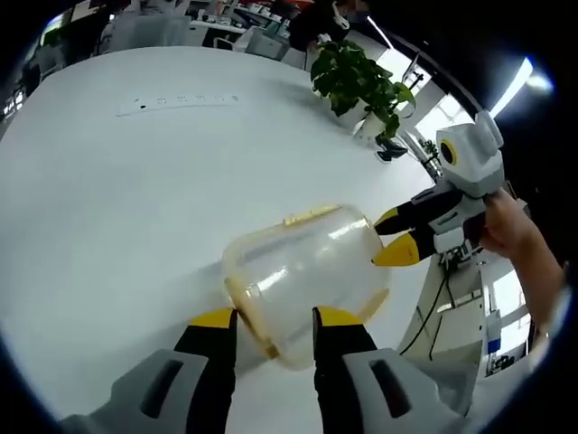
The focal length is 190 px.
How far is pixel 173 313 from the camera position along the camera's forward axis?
0.458 ft

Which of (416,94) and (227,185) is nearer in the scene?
(227,185)

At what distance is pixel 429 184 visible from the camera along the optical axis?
0.86 m

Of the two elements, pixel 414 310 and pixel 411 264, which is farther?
pixel 414 310

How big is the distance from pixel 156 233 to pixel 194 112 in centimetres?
24.1

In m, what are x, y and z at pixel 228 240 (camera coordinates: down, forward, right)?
(0.022, 0.204, -0.061)

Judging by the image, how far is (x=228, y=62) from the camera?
1.599 ft

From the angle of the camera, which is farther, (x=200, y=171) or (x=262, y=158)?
(x=262, y=158)

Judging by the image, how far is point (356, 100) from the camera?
491 millimetres

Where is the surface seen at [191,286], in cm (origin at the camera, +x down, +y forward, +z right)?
(6.4, 16.1, -9.0)

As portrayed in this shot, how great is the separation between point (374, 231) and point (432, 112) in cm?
461.3

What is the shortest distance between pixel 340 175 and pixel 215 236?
0.923 feet

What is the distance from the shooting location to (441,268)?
86.93 inches

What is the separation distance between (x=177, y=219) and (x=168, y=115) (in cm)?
20.9

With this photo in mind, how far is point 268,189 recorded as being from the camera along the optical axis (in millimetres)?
267

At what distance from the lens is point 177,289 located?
0.501 feet

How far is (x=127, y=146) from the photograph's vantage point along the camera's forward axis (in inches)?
7.46

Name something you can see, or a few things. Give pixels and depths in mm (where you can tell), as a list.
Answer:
- white table (108,207)
- potted plant (361,86): 437 mm
- white power strip (176,103): 273 mm
- clear plastic container (308,271)
